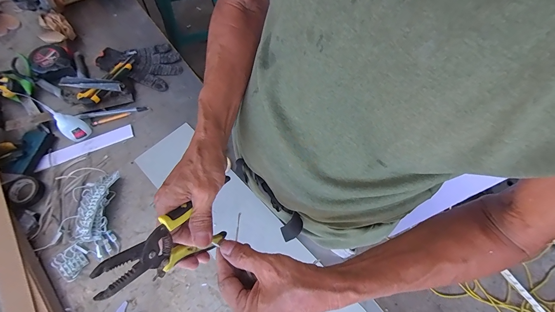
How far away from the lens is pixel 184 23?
179.2cm

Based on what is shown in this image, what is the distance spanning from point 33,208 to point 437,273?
685 mm

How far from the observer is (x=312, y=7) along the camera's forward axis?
20.3 cm

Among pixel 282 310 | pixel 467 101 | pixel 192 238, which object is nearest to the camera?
pixel 467 101

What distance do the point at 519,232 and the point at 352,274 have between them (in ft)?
0.560

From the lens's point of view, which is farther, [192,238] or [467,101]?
[192,238]

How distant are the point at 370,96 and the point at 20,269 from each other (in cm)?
63.3

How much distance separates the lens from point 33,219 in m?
0.517

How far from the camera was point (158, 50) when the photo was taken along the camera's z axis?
27.29 inches

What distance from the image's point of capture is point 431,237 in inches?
11.84

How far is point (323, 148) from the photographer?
0.957 feet

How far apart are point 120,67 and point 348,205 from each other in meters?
0.620

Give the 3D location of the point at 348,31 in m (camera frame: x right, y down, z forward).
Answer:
(0.051, -0.090, 0.193)

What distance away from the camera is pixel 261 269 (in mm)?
268

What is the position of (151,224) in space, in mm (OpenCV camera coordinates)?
(-247, 134, 527)

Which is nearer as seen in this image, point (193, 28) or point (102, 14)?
point (102, 14)

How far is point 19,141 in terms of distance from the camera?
0.563m

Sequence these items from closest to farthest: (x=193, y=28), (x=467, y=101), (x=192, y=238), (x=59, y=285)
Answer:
(x=467, y=101)
(x=192, y=238)
(x=59, y=285)
(x=193, y=28)

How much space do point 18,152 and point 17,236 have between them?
0.176m

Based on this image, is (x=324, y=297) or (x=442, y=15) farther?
(x=324, y=297)

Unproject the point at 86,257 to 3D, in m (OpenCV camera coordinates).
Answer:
(-0.354, 0.189, 0.499)

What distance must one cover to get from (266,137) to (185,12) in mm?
1885

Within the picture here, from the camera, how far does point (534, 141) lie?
7.01 inches
